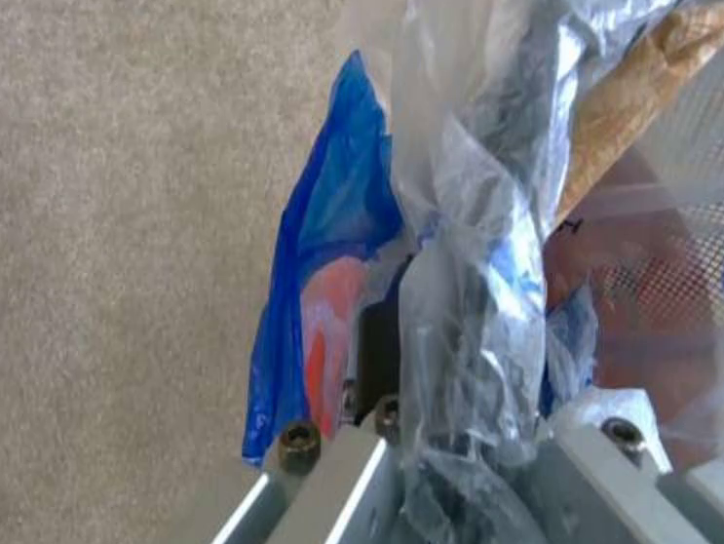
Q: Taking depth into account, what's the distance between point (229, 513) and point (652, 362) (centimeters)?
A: 24.2
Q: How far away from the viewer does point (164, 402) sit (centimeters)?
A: 39.5
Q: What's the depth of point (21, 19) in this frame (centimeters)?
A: 40.1
